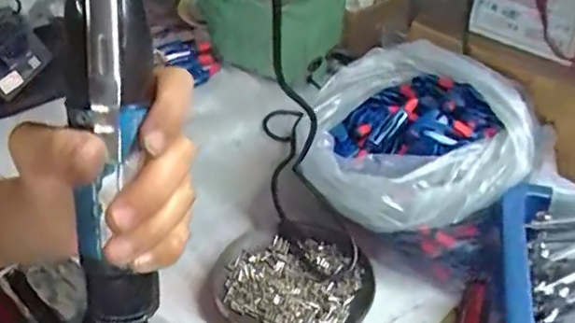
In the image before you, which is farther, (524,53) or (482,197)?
(524,53)

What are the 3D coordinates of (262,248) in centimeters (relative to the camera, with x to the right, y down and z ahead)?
(-2.0, 7.0, 44.2)

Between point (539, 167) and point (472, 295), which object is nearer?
point (472, 295)

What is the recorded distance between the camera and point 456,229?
41.8 centimetres

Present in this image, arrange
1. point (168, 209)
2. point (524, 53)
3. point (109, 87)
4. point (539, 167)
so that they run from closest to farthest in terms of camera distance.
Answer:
point (109, 87)
point (168, 209)
point (539, 167)
point (524, 53)

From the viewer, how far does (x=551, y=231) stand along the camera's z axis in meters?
0.397

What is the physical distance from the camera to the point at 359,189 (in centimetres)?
41.4

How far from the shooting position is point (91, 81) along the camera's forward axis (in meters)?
0.223

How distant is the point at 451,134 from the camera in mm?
442

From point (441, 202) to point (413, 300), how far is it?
77mm

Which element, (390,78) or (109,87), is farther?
(390,78)

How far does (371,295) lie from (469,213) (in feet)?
0.324

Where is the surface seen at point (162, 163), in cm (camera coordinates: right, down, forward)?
(-5.4, 0.1, 23.7)

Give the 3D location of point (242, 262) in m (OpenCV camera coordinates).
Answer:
(-0.035, 0.078, 0.425)

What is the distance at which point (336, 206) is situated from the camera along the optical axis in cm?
43.5

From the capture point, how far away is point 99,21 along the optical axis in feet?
0.722

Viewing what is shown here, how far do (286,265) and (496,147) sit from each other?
18.9 centimetres

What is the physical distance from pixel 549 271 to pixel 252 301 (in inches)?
8.28

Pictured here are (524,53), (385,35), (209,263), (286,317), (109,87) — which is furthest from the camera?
(385,35)

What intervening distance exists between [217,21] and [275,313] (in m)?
0.401

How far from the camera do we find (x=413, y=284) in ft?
1.398

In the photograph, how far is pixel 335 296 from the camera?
0.403m

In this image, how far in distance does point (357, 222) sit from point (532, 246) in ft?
0.425
